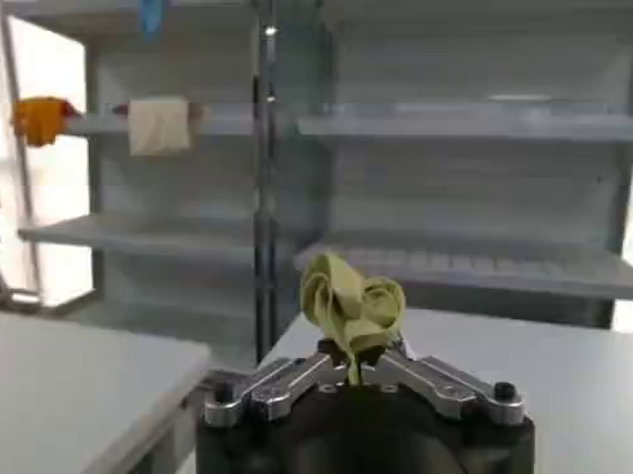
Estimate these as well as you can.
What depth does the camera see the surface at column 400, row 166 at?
1.39 m.
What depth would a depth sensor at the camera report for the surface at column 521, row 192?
1.30 m.
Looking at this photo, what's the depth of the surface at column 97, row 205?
1.71 m.
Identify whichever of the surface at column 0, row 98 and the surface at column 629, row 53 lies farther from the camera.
The surface at column 0, row 98.
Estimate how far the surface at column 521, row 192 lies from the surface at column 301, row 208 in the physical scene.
0.68 m.
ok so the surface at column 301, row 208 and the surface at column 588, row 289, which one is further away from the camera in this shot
The surface at column 301, row 208.
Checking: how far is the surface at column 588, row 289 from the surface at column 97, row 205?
1.70 m.
